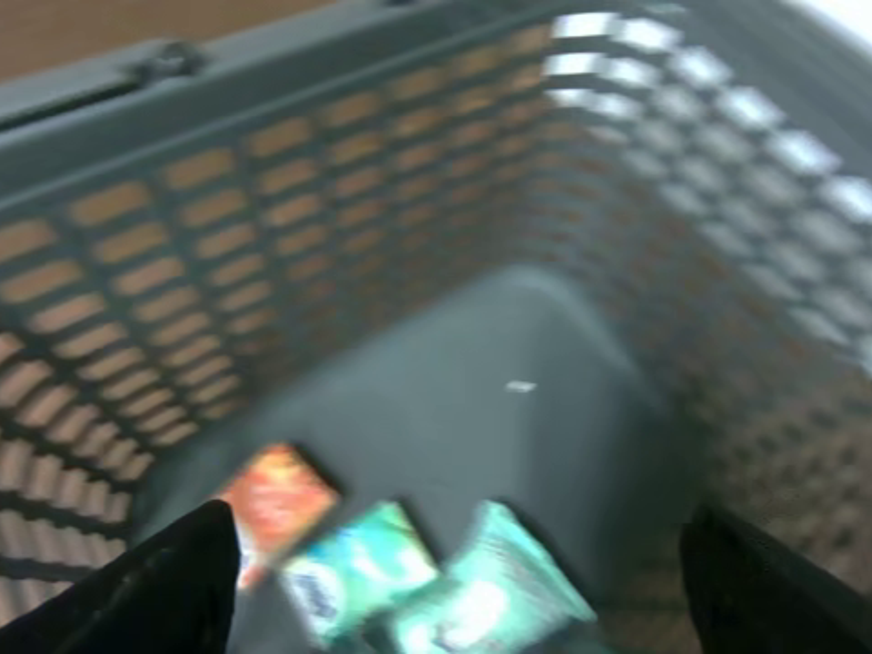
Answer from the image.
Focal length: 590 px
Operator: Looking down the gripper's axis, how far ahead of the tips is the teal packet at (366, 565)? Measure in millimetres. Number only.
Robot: 171
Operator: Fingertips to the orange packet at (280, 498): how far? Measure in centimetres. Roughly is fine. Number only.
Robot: 28
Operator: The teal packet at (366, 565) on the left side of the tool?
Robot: Yep
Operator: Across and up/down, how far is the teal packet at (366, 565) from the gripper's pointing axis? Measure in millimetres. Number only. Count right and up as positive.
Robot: -51, -198
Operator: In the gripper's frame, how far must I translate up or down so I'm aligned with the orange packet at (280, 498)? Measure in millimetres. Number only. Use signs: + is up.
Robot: -171
